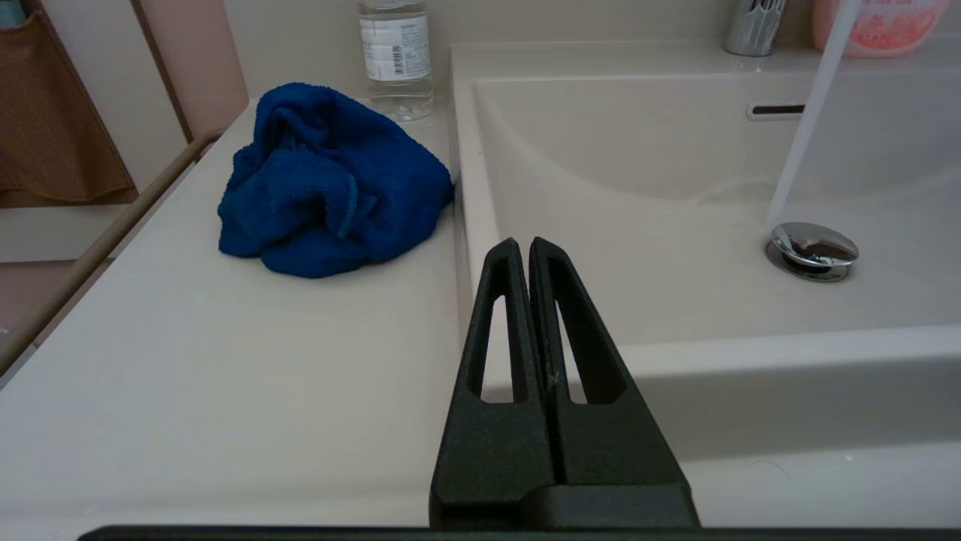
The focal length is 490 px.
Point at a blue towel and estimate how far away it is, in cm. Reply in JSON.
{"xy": [331, 183], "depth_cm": 25.9}
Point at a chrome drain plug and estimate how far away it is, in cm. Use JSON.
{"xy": [814, 246], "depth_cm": 42.5}
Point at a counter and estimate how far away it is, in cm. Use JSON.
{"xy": [188, 361], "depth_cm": 25.0}
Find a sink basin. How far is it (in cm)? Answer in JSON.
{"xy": [676, 286], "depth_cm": 39.2}
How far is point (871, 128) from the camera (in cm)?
47.5
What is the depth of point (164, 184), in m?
0.480
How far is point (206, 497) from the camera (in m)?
0.195
